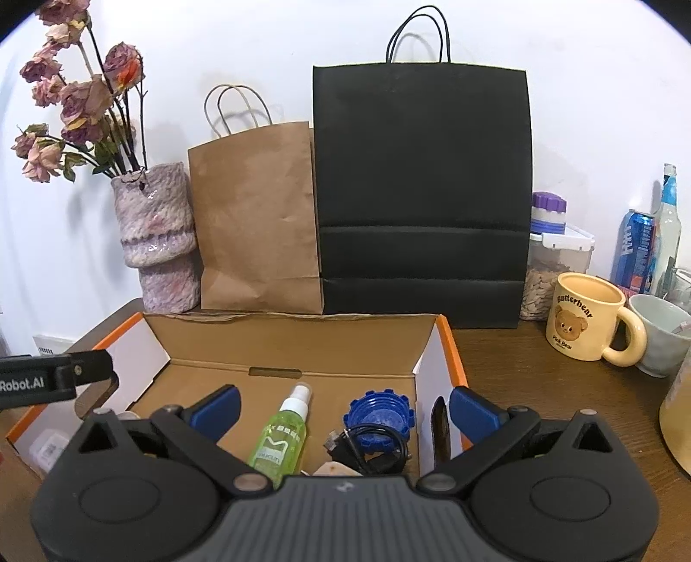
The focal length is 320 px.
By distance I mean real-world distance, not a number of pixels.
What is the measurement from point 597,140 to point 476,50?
238 mm

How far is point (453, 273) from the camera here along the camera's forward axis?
14.25 inches

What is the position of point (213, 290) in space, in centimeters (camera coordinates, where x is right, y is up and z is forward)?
(-20.8, 3.4, 47.2)

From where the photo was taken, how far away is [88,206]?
514 mm

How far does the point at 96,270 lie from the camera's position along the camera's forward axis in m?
0.585

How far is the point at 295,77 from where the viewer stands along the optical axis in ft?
1.226

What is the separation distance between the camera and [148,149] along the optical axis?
443mm

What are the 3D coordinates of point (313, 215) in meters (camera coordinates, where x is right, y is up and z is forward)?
(-0.044, 0.127, 0.408)

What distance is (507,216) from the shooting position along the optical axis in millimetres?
321

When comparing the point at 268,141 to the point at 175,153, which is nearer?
the point at 268,141

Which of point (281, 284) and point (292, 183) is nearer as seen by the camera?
point (292, 183)

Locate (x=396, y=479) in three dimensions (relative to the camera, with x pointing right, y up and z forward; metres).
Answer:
(0.010, -0.033, 0.057)

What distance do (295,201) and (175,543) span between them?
0.411 m

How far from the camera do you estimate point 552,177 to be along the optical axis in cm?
38.7

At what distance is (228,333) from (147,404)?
11.8cm

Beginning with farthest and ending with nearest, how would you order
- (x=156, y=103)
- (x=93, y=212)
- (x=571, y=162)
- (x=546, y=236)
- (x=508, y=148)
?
1. (x=93, y=212)
2. (x=156, y=103)
3. (x=571, y=162)
4. (x=546, y=236)
5. (x=508, y=148)

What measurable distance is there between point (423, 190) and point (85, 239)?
2.403 ft

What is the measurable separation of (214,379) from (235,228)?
8.73 inches

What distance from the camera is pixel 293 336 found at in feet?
0.991

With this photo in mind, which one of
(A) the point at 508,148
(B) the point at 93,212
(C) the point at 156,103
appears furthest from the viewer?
(B) the point at 93,212

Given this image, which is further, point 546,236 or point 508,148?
point 546,236

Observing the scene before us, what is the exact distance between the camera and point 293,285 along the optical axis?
1.428 ft

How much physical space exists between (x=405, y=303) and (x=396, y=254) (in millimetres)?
62
